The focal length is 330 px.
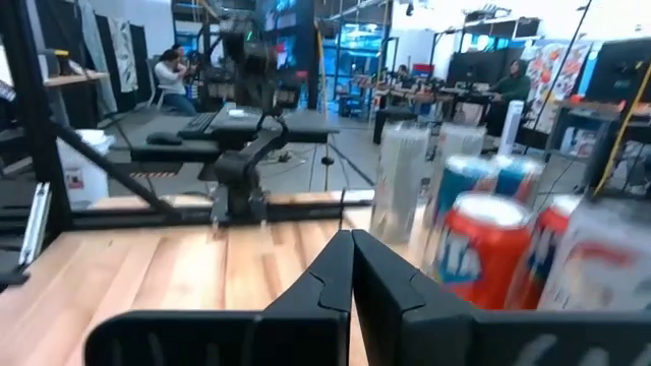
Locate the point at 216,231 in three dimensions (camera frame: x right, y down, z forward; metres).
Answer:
(-0.235, 0.102, 0.729)

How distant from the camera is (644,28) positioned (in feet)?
13.375

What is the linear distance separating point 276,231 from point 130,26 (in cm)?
572.5

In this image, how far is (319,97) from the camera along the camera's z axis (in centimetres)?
159.6

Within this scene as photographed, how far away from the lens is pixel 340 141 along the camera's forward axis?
5.067 metres

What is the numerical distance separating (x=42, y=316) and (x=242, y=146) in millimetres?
777

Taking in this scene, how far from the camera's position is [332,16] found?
5820mm

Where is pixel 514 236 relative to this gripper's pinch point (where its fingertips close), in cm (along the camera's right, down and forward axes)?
(12.6, 1.8, 12.4)

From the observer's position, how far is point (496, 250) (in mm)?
233

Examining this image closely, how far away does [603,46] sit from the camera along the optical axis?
245.4 centimetres

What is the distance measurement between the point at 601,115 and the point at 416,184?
2.921 m

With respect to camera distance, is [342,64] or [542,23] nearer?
[542,23]

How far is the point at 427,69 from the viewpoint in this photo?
5.649 m

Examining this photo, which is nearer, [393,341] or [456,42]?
[393,341]

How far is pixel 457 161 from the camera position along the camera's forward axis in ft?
1.131

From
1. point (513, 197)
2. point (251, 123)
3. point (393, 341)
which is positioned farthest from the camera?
point (251, 123)

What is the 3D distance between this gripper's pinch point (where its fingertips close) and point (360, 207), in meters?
0.770

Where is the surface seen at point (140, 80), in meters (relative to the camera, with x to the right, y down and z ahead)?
(-2.894, -1.667, 5.215)

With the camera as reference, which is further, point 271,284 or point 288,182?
point 288,182

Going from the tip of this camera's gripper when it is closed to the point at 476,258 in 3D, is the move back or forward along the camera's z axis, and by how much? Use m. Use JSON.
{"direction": "forward", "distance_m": 0.130}

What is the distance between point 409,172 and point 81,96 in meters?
4.249

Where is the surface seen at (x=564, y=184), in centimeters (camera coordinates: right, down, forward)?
(267.9, -0.9, 361.8)

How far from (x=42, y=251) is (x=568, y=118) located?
4.891 meters

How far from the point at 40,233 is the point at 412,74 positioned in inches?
232.82

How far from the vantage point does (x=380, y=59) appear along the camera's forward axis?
585.1cm

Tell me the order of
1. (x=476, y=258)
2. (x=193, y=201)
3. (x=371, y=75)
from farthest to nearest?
(x=371, y=75), (x=193, y=201), (x=476, y=258)

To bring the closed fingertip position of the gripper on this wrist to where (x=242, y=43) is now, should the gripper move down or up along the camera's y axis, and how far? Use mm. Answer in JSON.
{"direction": "up", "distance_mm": 289}
